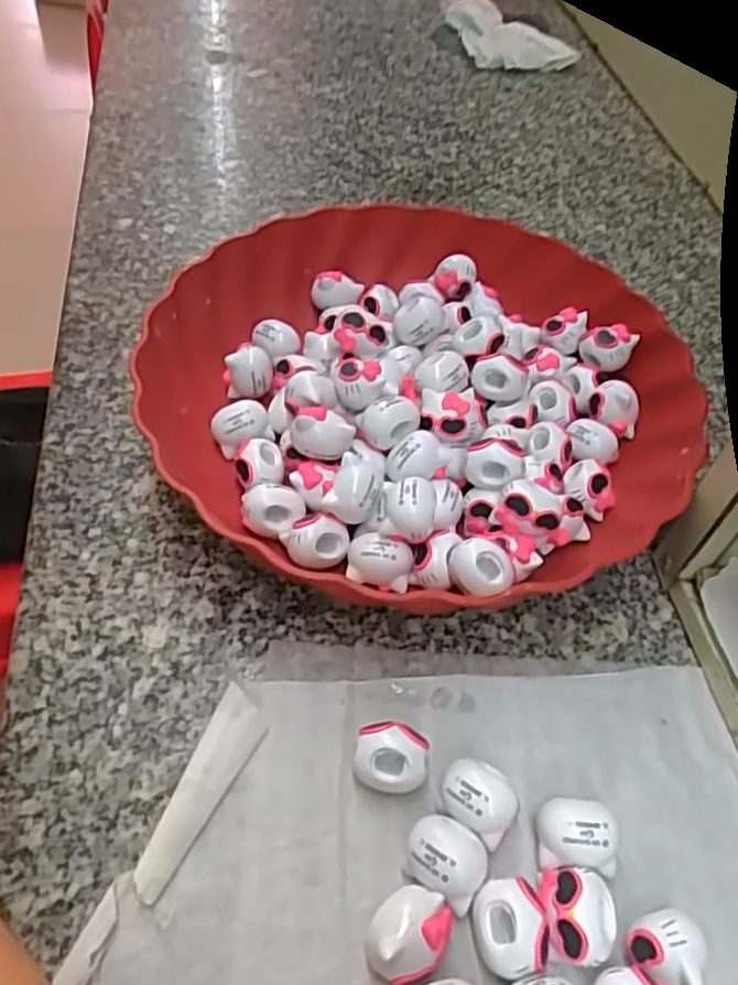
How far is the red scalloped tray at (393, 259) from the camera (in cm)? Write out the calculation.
Endpoints: (132, 407), (707, 407)
True size ≈ 26.9 cm
Size in pixels = 707 − 132 = 575 px
Focal length ≈ 740 px
Distance = focal length × true size / size in pixels = 740 × 26.9 / 575 = 34.6 cm
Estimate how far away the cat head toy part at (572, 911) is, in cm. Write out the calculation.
Endpoints: (576, 867), (577, 967)
True size ≈ 3.0 cm
Size in pixels = √((577 − 576)² + (967 − 867)²) = 100 px
Distance = focal length × true size / size in pixels = 740 × 3.0 / 100 = 22.2 cm
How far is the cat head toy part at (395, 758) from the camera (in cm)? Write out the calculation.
Endpoints: (353, 757), (428, 757)
True size ≈ 2.5 cm
Size in pixels = 428 − 353 = 75 px
Distance = focal length × true size / size in pixels = 740 × 2.5 / 75 = 24.7 cm
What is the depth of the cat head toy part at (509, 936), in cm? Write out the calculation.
Endpoints: (509, 877), (509, 982)
True size ≈ 3.1 cm
Size in pixels = 982 − 877 = 105 px
Distance = focal length × true size / size in pixels = 740 × 3.1 / 105 = 21.8 cm
